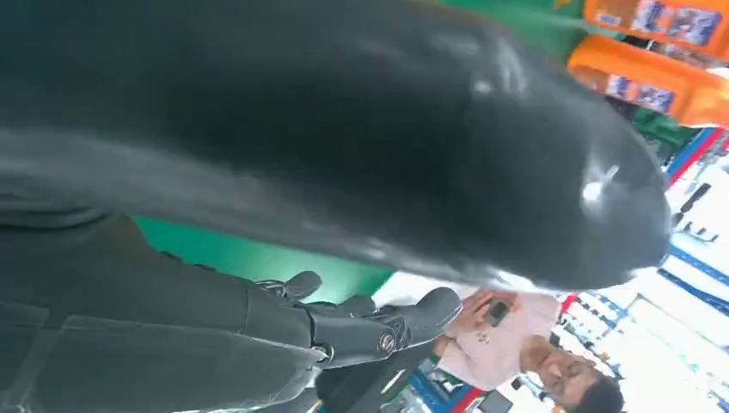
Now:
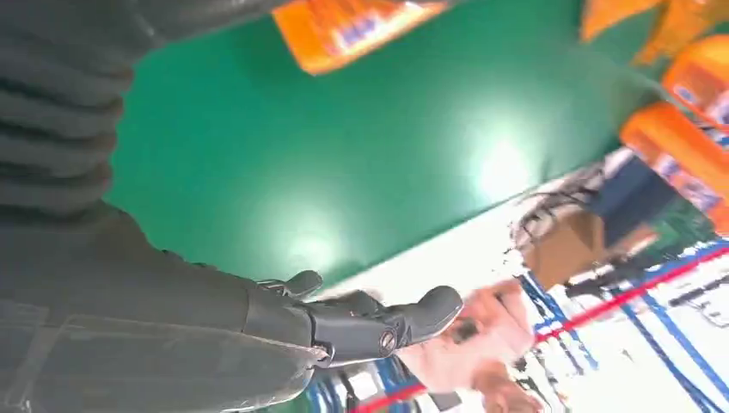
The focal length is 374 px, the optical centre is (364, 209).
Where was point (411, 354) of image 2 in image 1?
[450, 357]
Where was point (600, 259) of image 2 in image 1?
hidden
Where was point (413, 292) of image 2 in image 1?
hidden
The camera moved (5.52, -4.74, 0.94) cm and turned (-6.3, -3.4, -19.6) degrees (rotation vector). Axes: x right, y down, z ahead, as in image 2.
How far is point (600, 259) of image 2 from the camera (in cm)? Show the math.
In image 1: hidden, so can't triangulate
Estimated depth: about 86.7 cm
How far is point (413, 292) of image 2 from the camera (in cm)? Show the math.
In image 1: hidden, so can't triangulate
Estimated depth: about 99.2 cm
